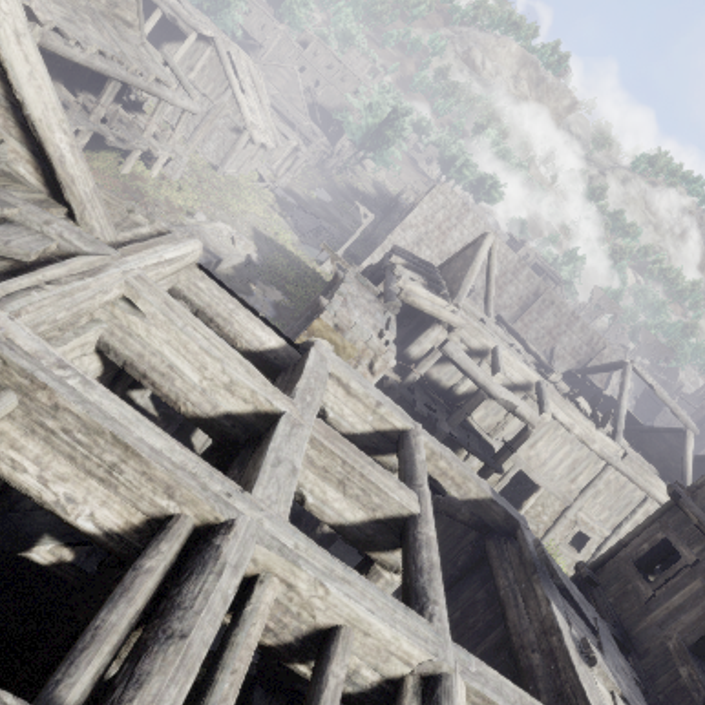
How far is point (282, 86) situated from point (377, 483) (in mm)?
63106

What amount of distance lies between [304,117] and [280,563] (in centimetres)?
6388

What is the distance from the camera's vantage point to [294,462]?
5.84 meters

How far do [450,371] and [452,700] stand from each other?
59.3ft

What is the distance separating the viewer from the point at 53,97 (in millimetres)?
7228

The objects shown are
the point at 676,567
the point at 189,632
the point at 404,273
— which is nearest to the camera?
the point at 189,632

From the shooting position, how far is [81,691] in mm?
3352

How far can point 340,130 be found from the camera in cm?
7617

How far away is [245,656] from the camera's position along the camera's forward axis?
410 cm

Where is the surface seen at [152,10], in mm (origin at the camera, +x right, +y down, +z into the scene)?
(-11890, -20912, 37598)

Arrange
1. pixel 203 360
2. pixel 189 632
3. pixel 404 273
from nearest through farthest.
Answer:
pixel 189 632 < pixel 203 360 < pixel 404 273

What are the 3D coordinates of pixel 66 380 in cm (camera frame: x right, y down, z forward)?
(-200, 20, 448)

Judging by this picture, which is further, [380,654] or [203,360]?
[203,360]

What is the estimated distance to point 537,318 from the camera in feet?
120

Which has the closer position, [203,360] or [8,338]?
[8,338]

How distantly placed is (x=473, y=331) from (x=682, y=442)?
1358cm

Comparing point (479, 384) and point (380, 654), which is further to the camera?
point (479, 384)

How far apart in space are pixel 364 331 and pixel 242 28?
71.3 metres

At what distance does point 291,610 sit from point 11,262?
3.91 meters

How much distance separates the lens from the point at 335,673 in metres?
4.44

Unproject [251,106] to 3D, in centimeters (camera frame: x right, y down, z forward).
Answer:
(-619, -1570, 3855)

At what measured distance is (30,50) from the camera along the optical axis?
7091 mm

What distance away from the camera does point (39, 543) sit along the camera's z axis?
7.11 meters
